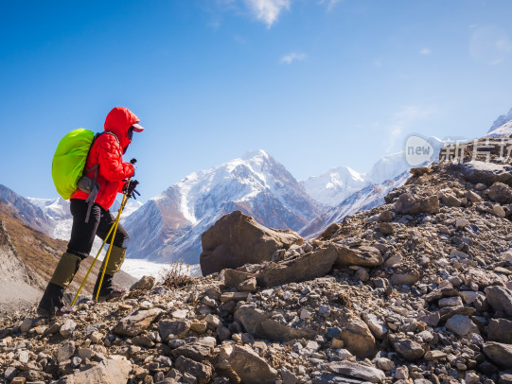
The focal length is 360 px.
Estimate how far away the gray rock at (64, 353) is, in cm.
419.1
